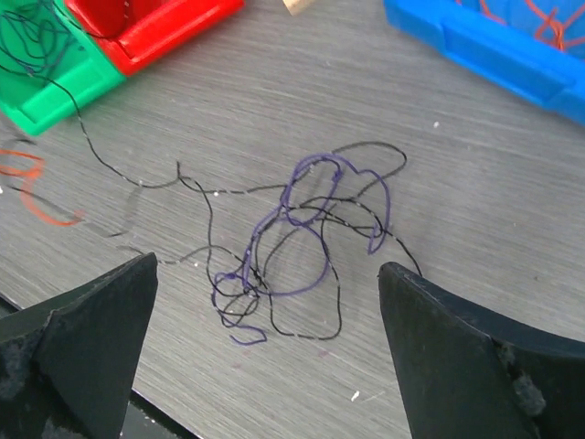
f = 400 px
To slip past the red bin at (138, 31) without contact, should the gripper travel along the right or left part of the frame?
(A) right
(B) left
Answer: (A) right
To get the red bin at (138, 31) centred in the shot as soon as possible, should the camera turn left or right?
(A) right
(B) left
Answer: (B) left
